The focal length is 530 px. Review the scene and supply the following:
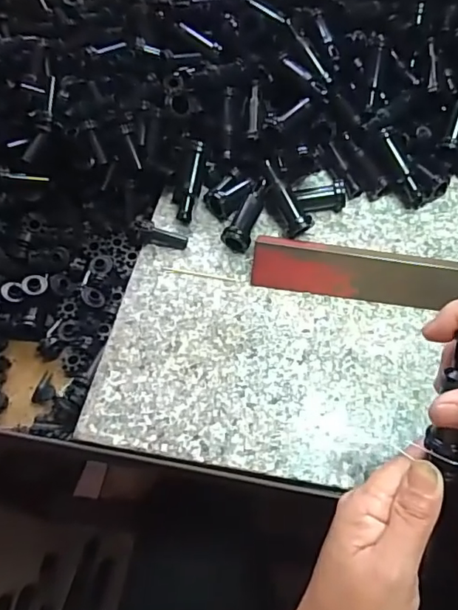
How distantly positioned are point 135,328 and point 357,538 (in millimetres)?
232

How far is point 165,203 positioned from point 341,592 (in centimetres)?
34.3

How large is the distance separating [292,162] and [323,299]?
12.8cm

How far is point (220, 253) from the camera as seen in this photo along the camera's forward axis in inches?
17.60

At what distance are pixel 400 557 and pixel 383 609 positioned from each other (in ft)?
0.076

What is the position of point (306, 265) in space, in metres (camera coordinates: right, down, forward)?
(0.065, -0.032, 0.422)

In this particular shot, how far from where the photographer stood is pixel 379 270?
0.422m

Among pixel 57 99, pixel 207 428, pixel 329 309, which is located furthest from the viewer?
pixel 57 99

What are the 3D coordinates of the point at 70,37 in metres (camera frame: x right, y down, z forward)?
(-0.137, -0.238, 0.489)

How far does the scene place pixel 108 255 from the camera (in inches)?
18.06

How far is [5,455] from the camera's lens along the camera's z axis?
1.044 meters

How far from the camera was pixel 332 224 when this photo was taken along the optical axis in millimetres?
460

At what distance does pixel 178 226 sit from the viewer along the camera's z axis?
462 millimetres

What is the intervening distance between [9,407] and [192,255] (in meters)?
0.180

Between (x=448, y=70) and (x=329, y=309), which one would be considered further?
(x=448, y=70)

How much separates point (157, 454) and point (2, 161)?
27.5 cm

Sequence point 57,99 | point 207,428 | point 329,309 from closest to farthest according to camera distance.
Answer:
point 207,428 < point 329,309 < point 57,99

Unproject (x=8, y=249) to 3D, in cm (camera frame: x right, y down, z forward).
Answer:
(-17.9, -4.6, 46.0)

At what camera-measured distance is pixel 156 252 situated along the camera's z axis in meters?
0.450

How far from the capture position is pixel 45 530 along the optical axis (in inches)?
42.10

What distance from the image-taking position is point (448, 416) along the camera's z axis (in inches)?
9.13

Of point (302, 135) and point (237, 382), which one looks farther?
point (302, 135)

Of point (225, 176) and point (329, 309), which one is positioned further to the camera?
point (225, 176)
